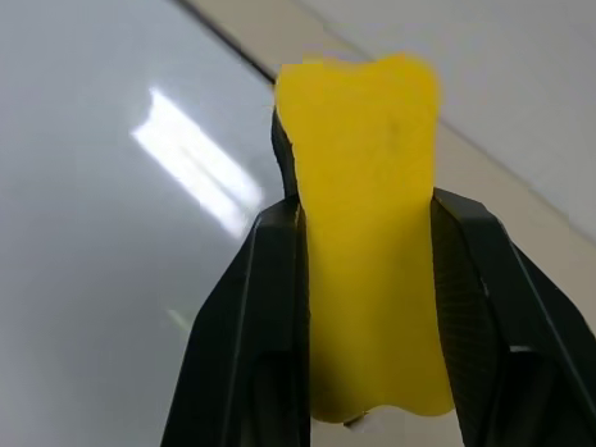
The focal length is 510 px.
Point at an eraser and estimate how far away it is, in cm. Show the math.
Position in the image: (367, 242)
Endpoints: (355, 64), (377, 406)
Span in pixels = sqrt((377 - 355)**2 + (406 - 64)**2) = 343 px
Actual span ~ 6.4 cm
Depth = focal length * actual span / span in pixels = 510 * 6.4 / 343 = 9.5 cm
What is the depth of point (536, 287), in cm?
6.8
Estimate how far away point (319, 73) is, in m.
0.098
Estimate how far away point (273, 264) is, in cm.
7.2
